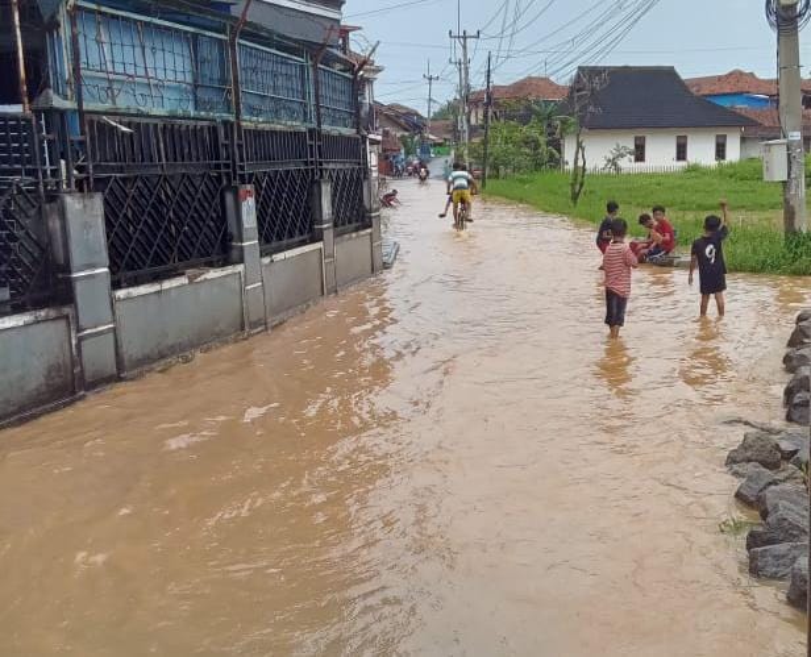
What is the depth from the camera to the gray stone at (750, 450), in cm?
629.7
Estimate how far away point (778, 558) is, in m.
4.723
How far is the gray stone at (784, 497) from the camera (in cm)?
534.8
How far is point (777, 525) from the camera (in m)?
4.910
